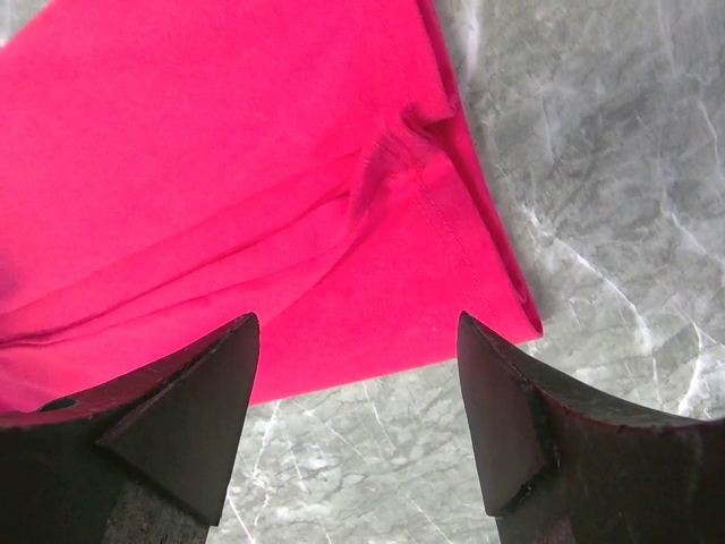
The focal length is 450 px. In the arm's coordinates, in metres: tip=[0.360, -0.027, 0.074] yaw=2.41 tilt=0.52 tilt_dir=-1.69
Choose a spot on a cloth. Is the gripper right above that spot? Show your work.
Cloth: pixel (215, 161)
Spot straight below the gripper: (402, 256)
Error right in the image ≈ -0.086 m
Error up in the image ≈ 0.038 m
Image right, in the arm's axes = (cos(yaw), sin(yaw)) = (cos(2.41), sin(2.41)) = (-0.744, 0.668)
Image up, in the arm's axes = (-sin(yaw), cos(yaw)) = (-0.668, -0.744)
Move = error right × image right + error up × image up = -0.086 × (-0.744, 0.668) + 0.038 × (-0.668, -0.744) = (0.039, -0.086) m
Target = tip + move = (0.360, -0.027) + (0.039, -0.086) = (0.399, -0.113) m
Length of the move = √(0.039² + (-0.086)²) = 0.094 m
Lined up (within 0.02 m)? 0.094 ≥ 0.02, so no
